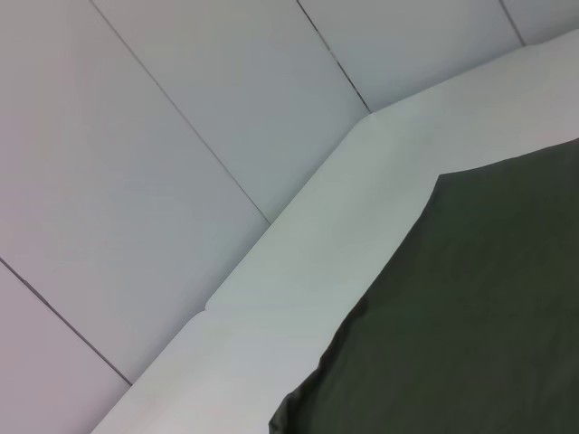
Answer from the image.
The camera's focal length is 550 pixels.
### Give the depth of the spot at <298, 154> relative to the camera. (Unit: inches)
44.7 in

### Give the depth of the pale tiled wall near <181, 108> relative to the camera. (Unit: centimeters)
98.0 cm

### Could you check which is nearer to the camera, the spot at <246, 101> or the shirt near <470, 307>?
The shirt near <470, 307>

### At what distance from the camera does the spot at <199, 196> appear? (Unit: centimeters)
98.6 cm

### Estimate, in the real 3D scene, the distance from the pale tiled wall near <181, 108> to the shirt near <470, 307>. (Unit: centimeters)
67.1 cm

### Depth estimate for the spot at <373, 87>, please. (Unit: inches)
46.5 in

